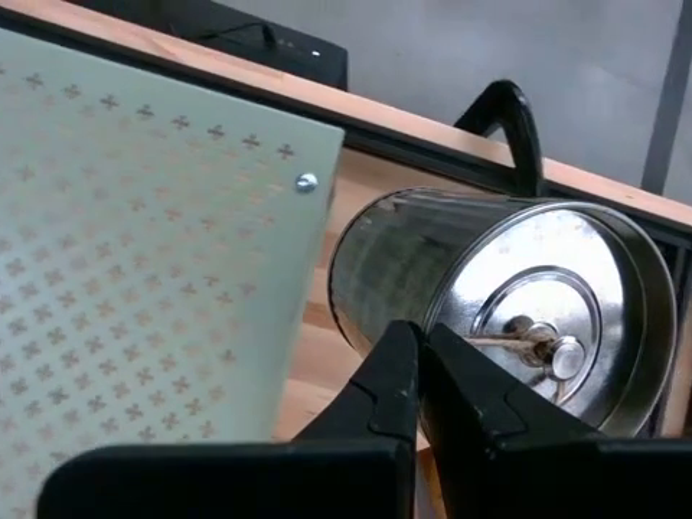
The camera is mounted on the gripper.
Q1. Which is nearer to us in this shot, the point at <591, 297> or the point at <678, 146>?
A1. Should be the point at <591, 297>.

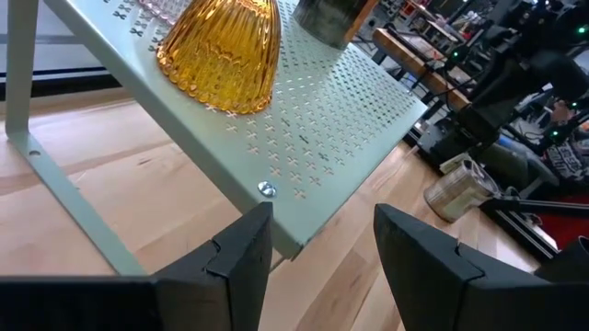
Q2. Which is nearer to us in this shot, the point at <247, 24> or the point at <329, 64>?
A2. Should be the point at <247, 24>.

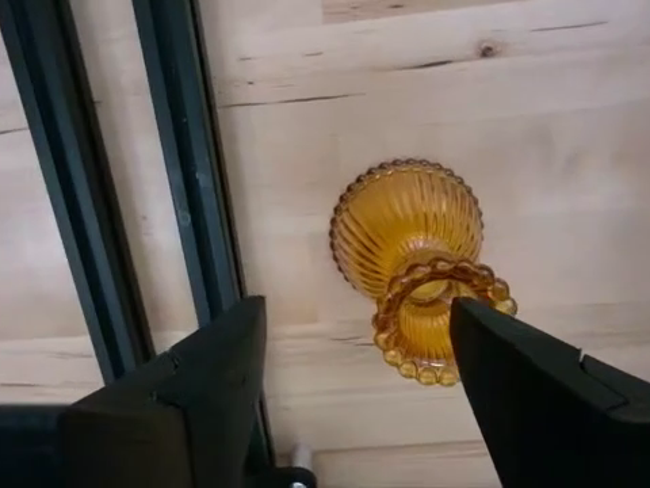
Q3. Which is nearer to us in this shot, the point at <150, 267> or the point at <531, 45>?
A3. Should be the point at <531, 45>.

